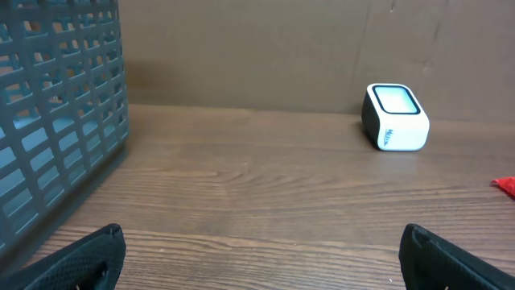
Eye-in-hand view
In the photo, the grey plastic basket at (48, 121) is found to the left of the gripper.
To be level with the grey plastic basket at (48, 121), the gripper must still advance 17 centimeters.
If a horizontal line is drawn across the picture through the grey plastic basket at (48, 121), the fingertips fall below it.
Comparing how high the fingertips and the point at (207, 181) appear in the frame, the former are lower.
